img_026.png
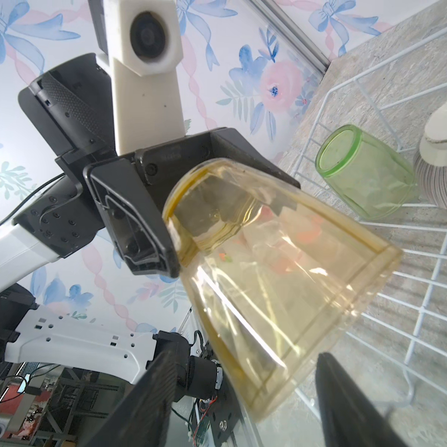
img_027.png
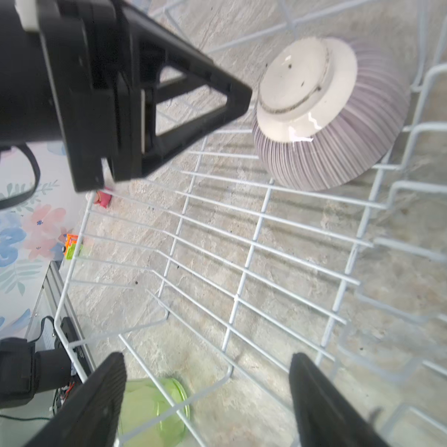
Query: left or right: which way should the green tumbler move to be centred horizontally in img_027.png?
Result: right
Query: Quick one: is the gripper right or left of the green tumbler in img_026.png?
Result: left
